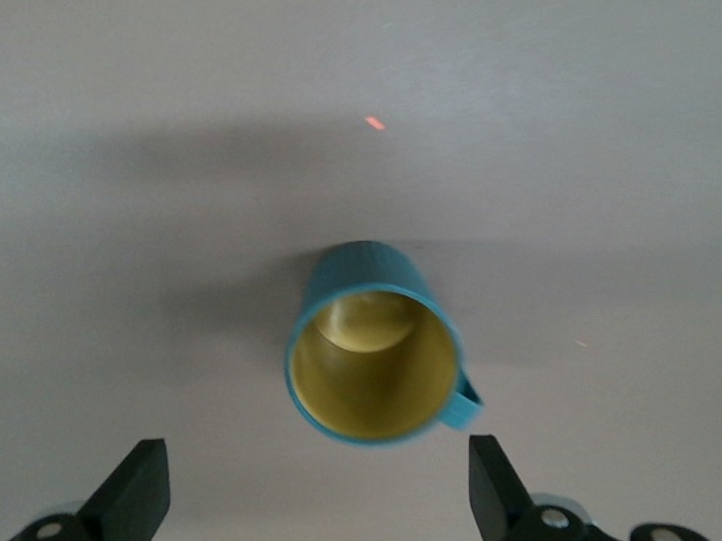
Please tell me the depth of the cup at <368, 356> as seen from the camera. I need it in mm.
~336 millimetres
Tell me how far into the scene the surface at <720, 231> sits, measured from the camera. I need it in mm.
~322 millimetres
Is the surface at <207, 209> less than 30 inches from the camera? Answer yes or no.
Yes
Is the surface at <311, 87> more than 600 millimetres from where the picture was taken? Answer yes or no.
No
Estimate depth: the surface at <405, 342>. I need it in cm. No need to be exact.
~33 centimetres
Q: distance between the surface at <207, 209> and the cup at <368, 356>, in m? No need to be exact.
~0.14 metres
